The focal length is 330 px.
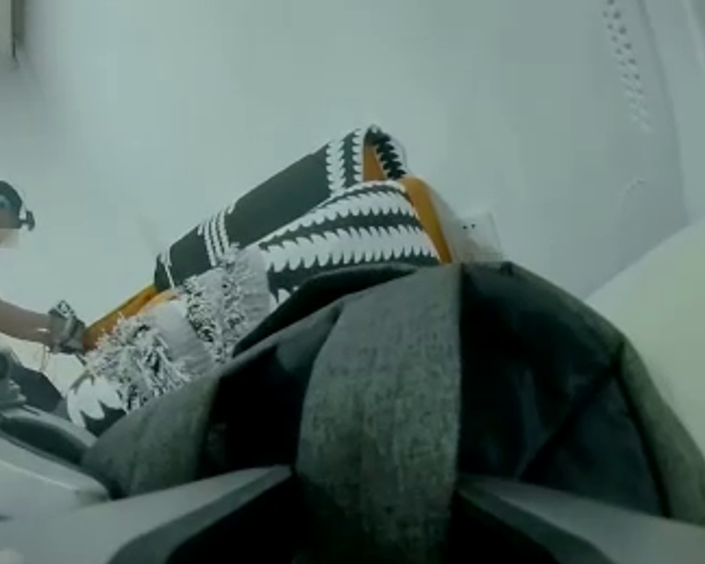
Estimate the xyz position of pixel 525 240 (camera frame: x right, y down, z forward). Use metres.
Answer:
(0.303, -0.076, 0.533)

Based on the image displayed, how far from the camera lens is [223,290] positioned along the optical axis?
296 millimetres

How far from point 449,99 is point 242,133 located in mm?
548

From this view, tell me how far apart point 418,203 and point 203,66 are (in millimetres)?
687

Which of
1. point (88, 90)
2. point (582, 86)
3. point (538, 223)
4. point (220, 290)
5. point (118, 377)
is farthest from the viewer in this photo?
point (88, 90)

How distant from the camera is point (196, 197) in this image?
1.089 m

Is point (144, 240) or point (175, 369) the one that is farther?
point (144, 240)

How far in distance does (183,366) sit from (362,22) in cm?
58.7

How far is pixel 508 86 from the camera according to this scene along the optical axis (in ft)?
1.381

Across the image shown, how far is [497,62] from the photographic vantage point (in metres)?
0.411

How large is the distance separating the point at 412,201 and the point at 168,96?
2.884 ft

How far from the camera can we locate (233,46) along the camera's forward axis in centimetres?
65.6

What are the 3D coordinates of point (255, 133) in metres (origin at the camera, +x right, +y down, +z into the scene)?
(-0.242, -0.372, 0.774)

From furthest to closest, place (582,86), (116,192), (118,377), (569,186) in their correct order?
(116,192) → (569,186) → (582,86) → (118,377)

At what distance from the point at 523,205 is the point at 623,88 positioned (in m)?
0.236

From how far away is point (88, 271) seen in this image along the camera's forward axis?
6.547 feet

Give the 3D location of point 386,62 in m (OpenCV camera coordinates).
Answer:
(0.055, -0.378, 0.507)

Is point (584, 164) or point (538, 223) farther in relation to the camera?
point (538, 223)

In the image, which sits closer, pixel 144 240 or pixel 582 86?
pixel 582 86

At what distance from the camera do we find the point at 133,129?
1099mm

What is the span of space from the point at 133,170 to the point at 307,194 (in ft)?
3.615

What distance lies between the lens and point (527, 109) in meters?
0.423

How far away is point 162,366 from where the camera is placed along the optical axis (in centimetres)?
23.8
